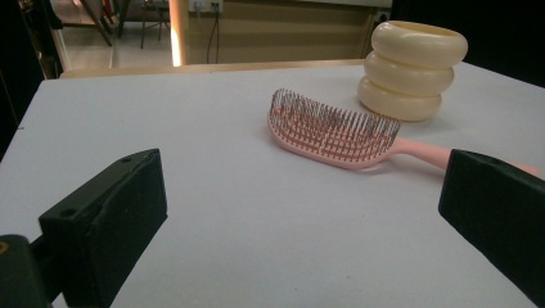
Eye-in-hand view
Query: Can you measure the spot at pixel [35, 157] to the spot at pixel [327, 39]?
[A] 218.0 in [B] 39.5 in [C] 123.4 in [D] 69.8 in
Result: [D]
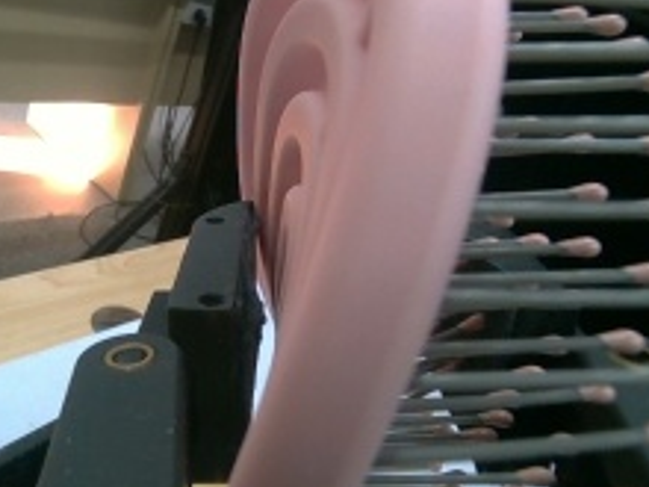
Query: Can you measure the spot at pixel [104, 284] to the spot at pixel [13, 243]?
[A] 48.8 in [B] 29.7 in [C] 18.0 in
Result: [A]
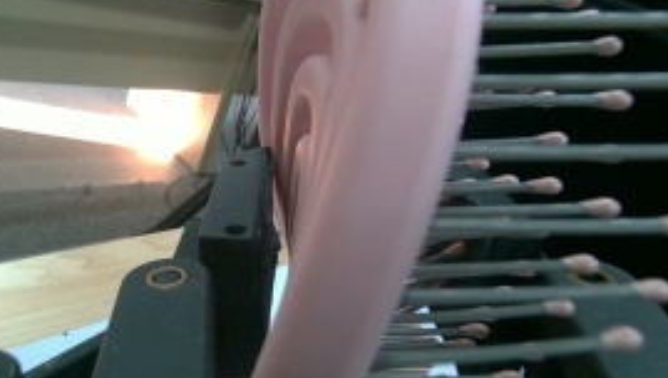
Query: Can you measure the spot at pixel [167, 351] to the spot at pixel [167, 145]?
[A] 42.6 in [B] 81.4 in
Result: [B]
